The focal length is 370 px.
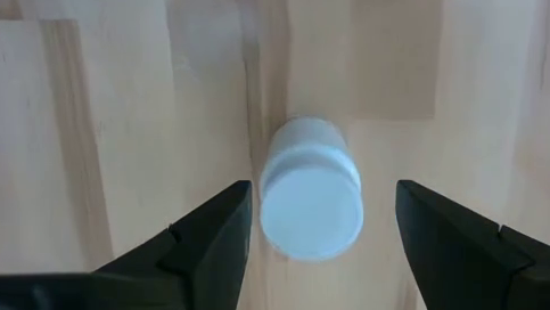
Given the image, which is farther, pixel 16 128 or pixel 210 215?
pixel 16 128

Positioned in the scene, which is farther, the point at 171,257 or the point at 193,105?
the point at 193,105

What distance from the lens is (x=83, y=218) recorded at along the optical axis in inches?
8.43

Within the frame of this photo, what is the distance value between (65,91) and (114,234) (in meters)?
0.082

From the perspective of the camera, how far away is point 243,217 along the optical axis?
0.094 metres

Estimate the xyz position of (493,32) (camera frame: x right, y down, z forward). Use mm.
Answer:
(106, -59, 171)

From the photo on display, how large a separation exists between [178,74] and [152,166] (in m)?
0.052

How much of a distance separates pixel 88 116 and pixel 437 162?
18.5cm

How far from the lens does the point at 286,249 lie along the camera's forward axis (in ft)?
0.426

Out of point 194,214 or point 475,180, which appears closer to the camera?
point 194,214

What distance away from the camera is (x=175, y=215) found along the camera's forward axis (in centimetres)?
21.0

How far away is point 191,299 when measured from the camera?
0.065m

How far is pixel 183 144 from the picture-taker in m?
0.197

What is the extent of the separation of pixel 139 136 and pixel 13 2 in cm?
8.6

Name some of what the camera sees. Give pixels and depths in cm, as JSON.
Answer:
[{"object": "upright pill bottle", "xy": [311, 195], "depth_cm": 12.4}]

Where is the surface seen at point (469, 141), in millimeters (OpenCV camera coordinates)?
(102, -7, 188)

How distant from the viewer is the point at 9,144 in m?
0.203

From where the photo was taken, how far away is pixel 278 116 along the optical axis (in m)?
0.190
